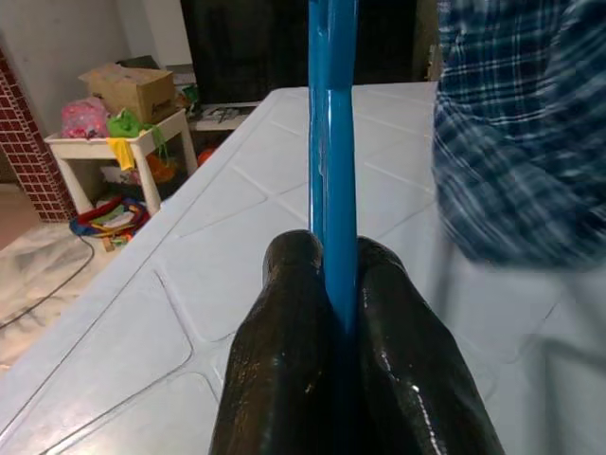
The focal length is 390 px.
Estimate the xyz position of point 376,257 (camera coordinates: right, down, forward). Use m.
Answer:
(0.014, 0.006, 0.076)

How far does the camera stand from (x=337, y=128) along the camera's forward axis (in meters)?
0.081

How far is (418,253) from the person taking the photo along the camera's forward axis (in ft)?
0.824

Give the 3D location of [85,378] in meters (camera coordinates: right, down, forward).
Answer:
(-0.106, 0.073, 0.184)

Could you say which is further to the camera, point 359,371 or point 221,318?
point 221,318

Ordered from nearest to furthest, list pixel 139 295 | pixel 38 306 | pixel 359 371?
pixel 359 371
pixel 139 295
pixel 38 306

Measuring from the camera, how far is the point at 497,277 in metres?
0.225

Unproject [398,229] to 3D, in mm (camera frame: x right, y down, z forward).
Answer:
(67, 2, 280)

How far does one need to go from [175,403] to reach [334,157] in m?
0.144

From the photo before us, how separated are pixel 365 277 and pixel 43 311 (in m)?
1.584

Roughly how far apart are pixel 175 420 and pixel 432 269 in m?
0.162

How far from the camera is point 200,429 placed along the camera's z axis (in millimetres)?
158

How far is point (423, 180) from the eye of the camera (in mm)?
350

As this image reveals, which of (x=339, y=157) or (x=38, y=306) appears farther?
(x=38, y=306)

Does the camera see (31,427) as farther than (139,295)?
No

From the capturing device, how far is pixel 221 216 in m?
0.315

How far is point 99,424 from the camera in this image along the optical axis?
163mm

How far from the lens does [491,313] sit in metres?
0.204

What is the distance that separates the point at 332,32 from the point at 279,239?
47 millimetres

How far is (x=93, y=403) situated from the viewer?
0.172 metres

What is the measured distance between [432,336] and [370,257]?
0.021 meters

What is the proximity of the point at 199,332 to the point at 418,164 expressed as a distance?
0.896 feet

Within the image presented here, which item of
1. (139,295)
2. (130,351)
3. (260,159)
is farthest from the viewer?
(260,159)
